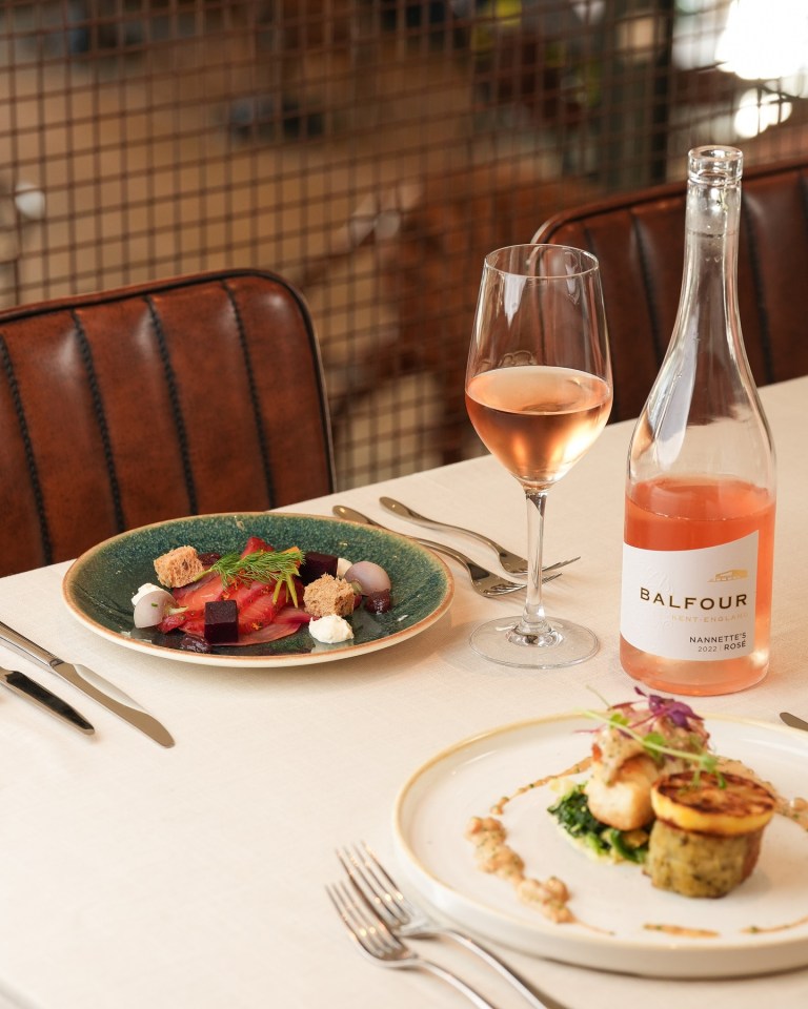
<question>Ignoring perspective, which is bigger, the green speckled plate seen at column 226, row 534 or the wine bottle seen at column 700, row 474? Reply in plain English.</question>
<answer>Physically, out of the wine bottle seen at column 700, row 474 and the green speckled plate seen at column 226, row 534, the larger is the wine bottle.</answer>
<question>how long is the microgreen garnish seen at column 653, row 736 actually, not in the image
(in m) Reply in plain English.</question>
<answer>The overall length of the microgreen garnish seen at column 653, row 736 works out to 0.07 m.</answer>
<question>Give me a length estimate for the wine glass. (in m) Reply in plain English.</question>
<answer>Physically, the wine glass is about 0.24 m in length.</answer>
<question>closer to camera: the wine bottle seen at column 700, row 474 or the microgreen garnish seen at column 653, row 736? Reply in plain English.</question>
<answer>Between the microgreen garnish seen at column 653, row 736 and the wine bottle seen at column 700, row 474, the nearer to the camera turns out to be the microgreen garnish.</answer>
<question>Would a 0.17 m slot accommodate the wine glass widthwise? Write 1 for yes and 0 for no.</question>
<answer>1</answer>
